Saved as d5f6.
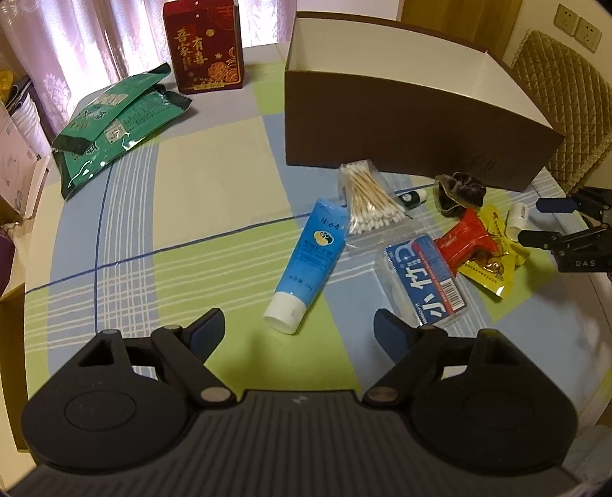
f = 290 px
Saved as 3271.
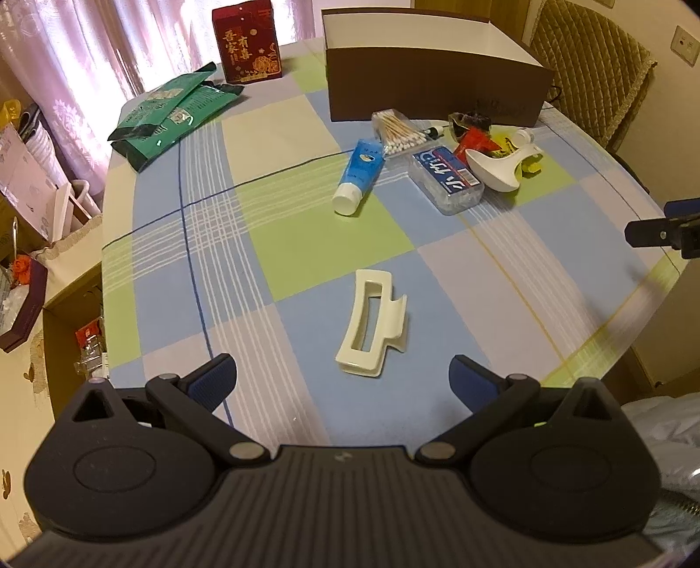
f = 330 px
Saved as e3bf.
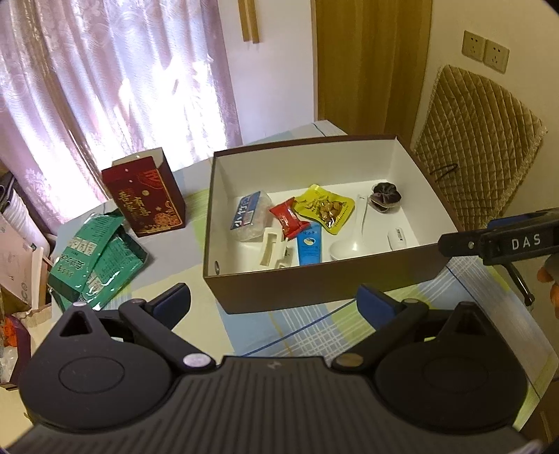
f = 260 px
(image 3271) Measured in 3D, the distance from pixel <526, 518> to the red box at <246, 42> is 24.8 inches.
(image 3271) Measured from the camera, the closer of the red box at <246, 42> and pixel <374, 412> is pixel <374, 412>.
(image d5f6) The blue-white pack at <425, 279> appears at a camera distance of 8.4 inches.
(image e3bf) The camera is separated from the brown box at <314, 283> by 12.0 inches.
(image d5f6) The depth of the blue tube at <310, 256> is 9.4 inches.
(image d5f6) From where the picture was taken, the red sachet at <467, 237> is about 9.0 inches away.
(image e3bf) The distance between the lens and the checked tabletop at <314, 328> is 13.5 inches.
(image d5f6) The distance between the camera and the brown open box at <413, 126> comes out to 9.8 inches.
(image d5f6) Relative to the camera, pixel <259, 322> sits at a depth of 8.9 inches.
